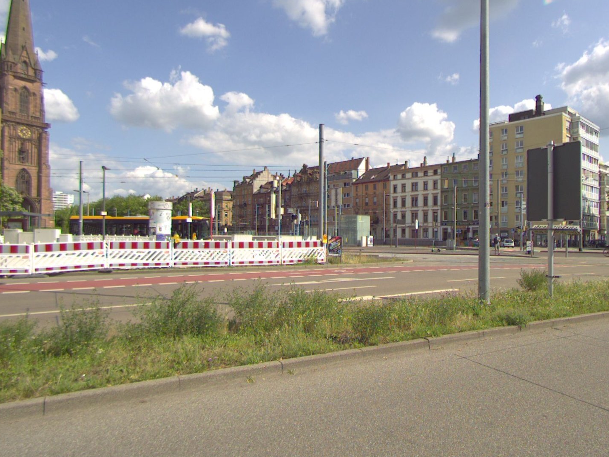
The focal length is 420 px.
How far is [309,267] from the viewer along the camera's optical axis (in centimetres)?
1603

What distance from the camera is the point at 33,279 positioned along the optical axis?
12.5m

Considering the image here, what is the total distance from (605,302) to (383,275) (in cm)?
687

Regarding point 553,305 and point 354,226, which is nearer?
point 553,305

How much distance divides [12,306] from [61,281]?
3742 millimetres

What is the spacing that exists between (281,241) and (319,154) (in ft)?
22.1

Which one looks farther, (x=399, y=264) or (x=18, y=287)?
(x=399, y=264)

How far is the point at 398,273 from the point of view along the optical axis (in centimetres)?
1432

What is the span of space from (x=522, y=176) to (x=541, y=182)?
409 millimetres

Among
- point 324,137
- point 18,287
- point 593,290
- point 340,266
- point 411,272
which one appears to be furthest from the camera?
point 324,137

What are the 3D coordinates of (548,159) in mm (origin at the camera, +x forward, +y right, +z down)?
(8645, 5278, -1424)

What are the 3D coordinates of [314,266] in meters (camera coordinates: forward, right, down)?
(16.54, 0.43, 1.44)

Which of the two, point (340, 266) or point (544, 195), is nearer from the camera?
point (544, 195)

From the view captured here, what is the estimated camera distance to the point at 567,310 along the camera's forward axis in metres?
6.66

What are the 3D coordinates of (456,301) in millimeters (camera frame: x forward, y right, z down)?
(7569, 2819, 1289)

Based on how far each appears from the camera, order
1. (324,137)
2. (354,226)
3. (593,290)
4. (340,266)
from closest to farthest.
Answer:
(593,290) → (340,266) → (324,137) → (354,226)

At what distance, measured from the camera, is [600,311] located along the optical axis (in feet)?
22.6

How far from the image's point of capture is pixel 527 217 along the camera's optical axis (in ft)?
30.1

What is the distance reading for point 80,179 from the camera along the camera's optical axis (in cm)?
3636

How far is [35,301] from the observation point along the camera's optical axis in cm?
895

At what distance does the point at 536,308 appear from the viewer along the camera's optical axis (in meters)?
6.51

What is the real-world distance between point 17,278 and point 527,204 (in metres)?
13.9

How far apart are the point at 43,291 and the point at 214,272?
16.7 ft
